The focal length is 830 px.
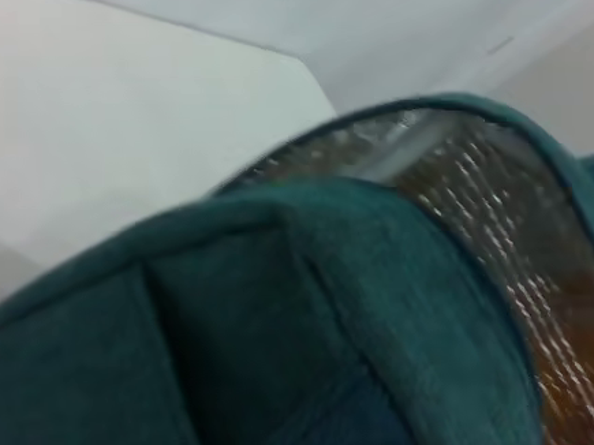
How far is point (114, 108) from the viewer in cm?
49.5

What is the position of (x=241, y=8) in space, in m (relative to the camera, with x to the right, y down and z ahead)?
(-0.045, -0.172, 0.667)

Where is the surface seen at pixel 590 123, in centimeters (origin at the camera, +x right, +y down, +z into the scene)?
(52.9, -18.0, 154.1)

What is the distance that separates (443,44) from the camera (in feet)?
3.54

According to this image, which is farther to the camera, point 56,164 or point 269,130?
point 269,130

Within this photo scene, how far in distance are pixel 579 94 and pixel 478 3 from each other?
2.063 feet

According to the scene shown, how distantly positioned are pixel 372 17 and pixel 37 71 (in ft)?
1.52

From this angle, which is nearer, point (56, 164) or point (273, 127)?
point (56, 164)

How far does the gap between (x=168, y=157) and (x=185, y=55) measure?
13.4 cm

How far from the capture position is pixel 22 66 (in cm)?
43.9

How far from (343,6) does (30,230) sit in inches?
18.71

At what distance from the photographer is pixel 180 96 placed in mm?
583

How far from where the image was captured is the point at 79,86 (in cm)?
47.7

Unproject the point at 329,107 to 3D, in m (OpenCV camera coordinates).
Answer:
(0.034, -0.119, 0.857)

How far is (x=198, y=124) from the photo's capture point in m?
0.58

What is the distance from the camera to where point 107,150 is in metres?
0.46

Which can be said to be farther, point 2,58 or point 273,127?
point 273,127

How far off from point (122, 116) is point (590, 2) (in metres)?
1.03

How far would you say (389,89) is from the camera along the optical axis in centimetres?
115.4

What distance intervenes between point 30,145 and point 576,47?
1314mm

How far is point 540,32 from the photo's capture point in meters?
1.33
